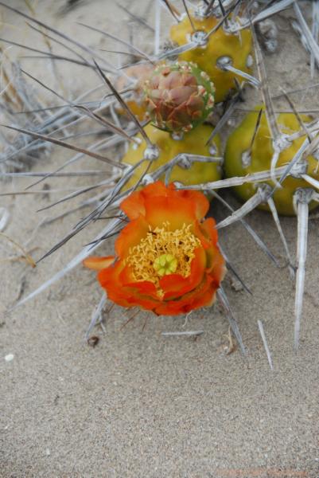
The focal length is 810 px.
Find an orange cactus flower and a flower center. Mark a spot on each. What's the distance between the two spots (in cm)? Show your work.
Orange cactus flower: at (164, 252), depth ~ 28.1 cm
Flower center: at (163, 254), depth ~ 28.0 cm
Offset in the image plane ~ 0.1 cm
Depth offset = 28.1 - 28.0 = 0.1 cm
Total distance = sqrt(offset in the image plane**2 + depth offset**2) = sqrt(0.1**2 + 0.1**2) = 0.1 cm
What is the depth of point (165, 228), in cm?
28.1
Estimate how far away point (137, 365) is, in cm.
30.6
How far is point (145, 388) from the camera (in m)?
0.300
